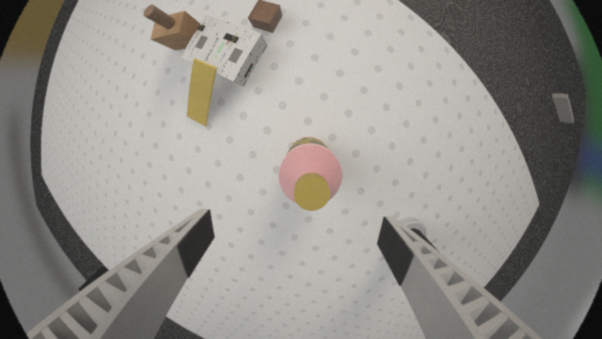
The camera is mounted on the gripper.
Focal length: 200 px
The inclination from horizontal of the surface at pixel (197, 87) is 30 degrees.
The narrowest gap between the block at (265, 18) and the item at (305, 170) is 0.184 metres.
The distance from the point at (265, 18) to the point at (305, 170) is 0.239 metres.
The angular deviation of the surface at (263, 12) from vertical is 90 degrees.
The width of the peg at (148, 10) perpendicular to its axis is 0.020 metres.
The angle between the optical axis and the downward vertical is 14 degrees.
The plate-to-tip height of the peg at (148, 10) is 0.056 metres.
